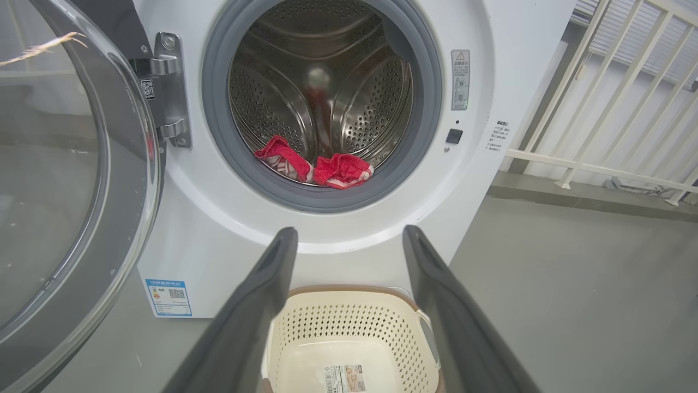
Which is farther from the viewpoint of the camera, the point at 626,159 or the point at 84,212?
the point at 626,159

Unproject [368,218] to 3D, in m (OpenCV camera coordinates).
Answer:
(0.037, 0.012, 0.500)

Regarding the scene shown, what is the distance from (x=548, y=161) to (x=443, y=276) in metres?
1.889

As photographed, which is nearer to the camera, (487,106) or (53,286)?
(53,286)

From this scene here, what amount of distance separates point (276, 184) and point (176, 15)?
252 millimetres

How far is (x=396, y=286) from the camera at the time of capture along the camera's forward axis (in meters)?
0.592

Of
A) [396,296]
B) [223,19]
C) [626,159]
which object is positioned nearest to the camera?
[223,19]

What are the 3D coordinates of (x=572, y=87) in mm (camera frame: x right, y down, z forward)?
(1178, -662, 1337)

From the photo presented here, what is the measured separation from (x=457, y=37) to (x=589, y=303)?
101.7cm

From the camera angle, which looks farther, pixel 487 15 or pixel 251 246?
pixel 251 246

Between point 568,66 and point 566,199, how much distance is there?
0.727 metres

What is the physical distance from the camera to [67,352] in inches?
8.18

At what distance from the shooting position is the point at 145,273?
483mm

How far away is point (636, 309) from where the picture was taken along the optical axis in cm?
89.1

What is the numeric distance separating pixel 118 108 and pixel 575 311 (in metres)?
1.184

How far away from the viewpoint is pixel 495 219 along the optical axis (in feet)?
4.182

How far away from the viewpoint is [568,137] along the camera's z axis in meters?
1.470

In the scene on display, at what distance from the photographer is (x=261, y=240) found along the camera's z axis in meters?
0.479

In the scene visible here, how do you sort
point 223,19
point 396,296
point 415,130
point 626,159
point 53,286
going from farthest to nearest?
point 626,159 → point 396,296 → point 415,130 → point 223,19 → point 53,286

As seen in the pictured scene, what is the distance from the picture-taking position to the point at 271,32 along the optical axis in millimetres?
605

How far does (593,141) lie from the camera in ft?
4.714

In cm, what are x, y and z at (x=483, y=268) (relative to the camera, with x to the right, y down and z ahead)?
(48.5, 20.0, 94.3)

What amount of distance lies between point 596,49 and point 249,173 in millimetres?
1734
